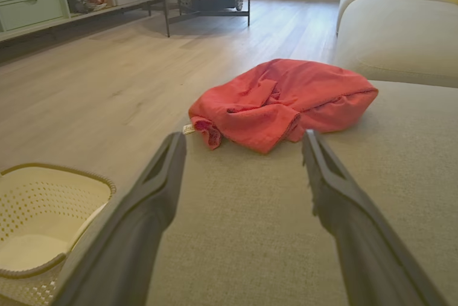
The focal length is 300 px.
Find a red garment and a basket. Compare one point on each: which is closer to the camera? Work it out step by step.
Red garment: pixel (291, 97), depth: about 37.8 cm
Basket: pixel (9, 234), depth: about 65.2 cm
Comparison: 37.8 < 65.2
Answer: red garment
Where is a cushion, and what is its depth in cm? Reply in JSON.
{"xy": [412, 40], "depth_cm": 76.9}
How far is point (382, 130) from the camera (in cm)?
35.7
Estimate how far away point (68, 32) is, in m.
2.291
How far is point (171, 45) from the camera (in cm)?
198.7
